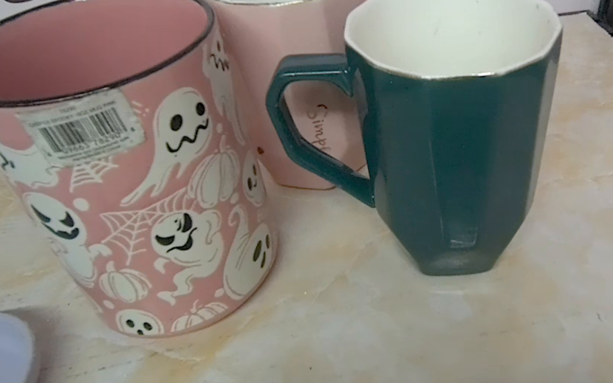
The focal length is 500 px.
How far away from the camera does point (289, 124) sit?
23.1cm

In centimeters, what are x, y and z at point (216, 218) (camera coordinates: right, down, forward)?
(-3.4, 1.0, 22.1)

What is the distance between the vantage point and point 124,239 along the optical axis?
211 mm

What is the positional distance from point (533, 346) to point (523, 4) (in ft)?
0.462

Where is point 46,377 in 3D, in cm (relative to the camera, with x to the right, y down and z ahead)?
(-10.5, 7.4, 25.0)

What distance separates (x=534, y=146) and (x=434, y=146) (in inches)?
1.86

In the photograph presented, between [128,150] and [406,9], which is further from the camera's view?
[406,9]

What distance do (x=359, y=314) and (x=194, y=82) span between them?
119 millimetres

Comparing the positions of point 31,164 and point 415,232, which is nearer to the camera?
point 31,164

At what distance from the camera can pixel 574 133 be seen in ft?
0.991

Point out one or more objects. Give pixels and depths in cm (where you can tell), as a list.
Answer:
- pink ghost-and-pumpkin mug [127, 194]: 20.0 cm
- dark teal faceted mug [456, 164]: 18.8 cm
- pale pink faceted mug [278, 56]

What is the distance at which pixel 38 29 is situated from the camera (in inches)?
9.27

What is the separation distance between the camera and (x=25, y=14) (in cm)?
23.3

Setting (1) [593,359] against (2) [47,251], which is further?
(2) [47,251]

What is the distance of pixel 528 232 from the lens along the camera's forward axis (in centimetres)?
24.9

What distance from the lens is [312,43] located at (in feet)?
0.771

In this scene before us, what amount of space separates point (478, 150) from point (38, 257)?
243mm

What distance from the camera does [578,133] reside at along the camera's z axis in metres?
0.300
